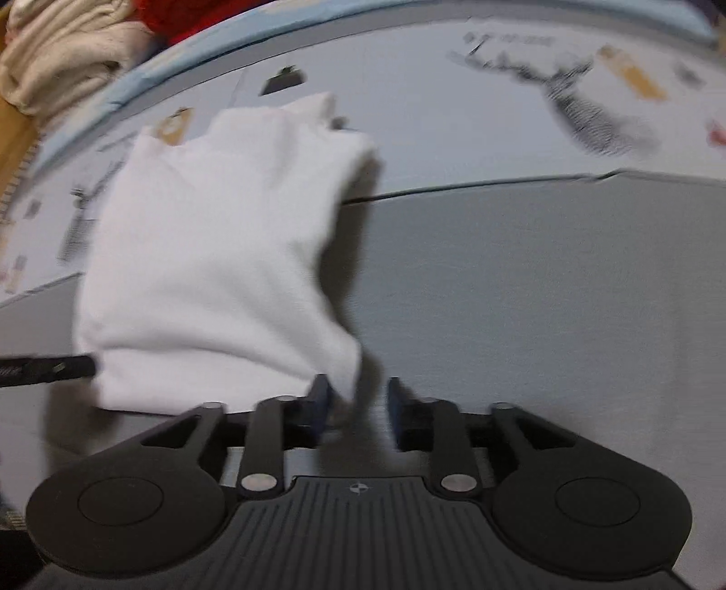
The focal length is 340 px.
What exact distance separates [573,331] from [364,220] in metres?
0.154

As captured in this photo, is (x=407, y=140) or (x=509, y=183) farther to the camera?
(x=407, y=140)

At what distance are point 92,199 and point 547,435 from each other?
547 mm

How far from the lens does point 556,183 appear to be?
208mm

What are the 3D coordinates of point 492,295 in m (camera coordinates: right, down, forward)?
(0.078, -0.006, 0.191)

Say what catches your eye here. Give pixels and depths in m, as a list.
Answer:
- garment (213, 254): 0.180 m

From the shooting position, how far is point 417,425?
0.090 metres

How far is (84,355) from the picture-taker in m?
0.195

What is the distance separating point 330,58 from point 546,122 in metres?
0.265

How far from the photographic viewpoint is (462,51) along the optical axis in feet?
0.957

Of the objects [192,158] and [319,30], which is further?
[319,30]

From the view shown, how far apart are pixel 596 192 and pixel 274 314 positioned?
23.7 cm

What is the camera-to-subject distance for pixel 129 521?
3.9cm

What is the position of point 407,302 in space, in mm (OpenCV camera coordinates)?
(28, -2, 201)

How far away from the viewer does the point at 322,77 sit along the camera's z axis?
32.0cm

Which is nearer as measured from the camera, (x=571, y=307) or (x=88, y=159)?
(x=571, y=307)

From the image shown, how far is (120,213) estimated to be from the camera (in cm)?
22.9

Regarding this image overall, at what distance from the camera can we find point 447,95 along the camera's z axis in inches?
10.42
